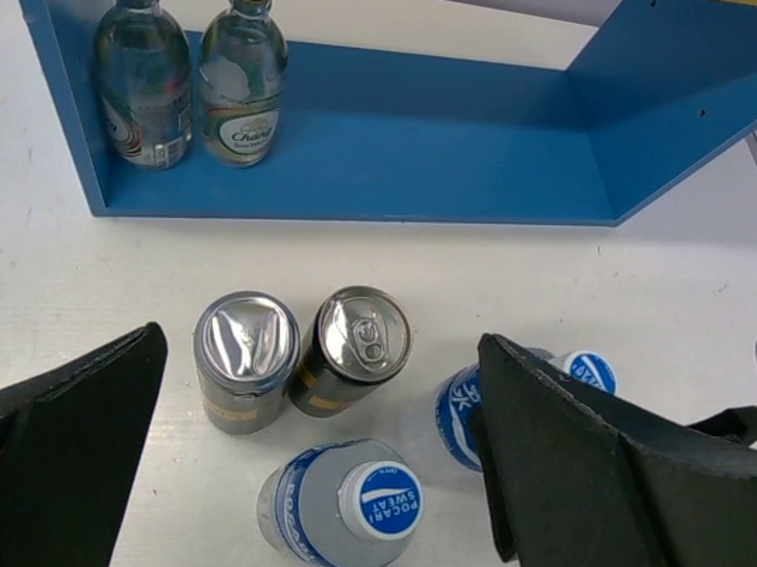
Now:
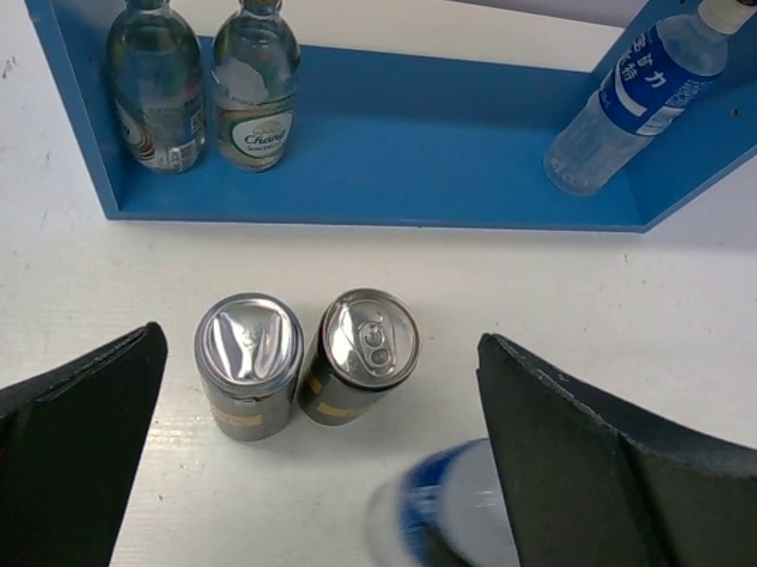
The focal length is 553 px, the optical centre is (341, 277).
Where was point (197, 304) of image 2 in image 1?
[187, 301]
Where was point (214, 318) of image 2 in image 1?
[213, 316]
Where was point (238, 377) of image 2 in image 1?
[238, 374]
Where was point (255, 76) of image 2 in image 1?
[243, 75]
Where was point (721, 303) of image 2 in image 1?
[687, 294]
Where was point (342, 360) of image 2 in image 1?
[337, 356]
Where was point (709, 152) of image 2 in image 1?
[678, 151]
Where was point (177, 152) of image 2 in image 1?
[164, 149]
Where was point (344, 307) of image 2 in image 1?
[337, 304]
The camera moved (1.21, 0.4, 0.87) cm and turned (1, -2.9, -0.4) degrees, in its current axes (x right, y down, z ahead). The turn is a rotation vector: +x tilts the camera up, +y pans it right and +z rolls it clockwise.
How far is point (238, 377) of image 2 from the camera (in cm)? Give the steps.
Match in image 1: (238, 374)
Lens distortion: small
Without the rotation = (238, 374) rotated by (-1, 2.9, 0.4) degrees = (266, 383)
Parallax in x = 266 - 238 = 28 px
Pixels from centre = 266 - 341 = -75 px
Depth = (focal length × move right - pixels from centre × move ahead) / parallax = (553 × 1.21 - (-75) × 0.87) / 28 = (669.13 - (-65.25)) / 28 = 734.38 / 28 = 26.2 cm
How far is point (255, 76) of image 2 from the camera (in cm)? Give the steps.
Match in image 1: (243, 75)
Lens distortion: small
Without the rotation = (243, 75) rotated by (-1, 2.9, 0.4) degrees = (274, 87)
Parallax in x = 274 - 255 = 19 px
Pixels from centre = 274 - 341 = -67 px
Depth = (focal length × move right - pixels from centre × move ahead) / parallax = (553 × 1.21 - (-67) × 0.87) / 19 = (669.13 - (-58.29)) / 19 = 727.42 / 19 = 38.3 cm
